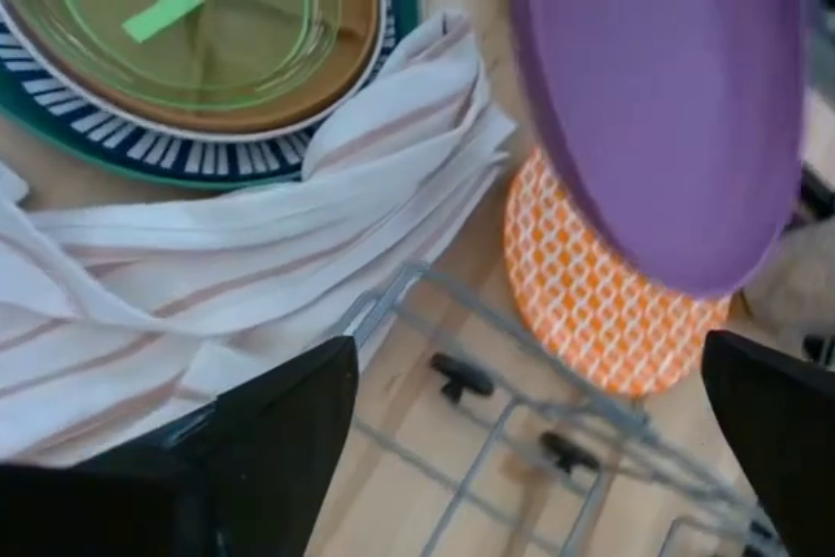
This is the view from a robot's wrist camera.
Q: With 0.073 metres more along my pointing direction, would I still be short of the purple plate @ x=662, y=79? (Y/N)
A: Y.
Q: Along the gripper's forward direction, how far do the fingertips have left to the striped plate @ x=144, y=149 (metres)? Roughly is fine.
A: 0.17 metres.
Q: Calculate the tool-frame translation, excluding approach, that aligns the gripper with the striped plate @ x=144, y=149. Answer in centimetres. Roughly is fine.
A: Left: 19 centimetres and up: 3 centimetres.
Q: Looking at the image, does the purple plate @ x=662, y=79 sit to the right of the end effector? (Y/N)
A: Y.
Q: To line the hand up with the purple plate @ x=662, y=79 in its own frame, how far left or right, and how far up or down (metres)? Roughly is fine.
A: Right: 0.07 metres and up: 0.06 metres.
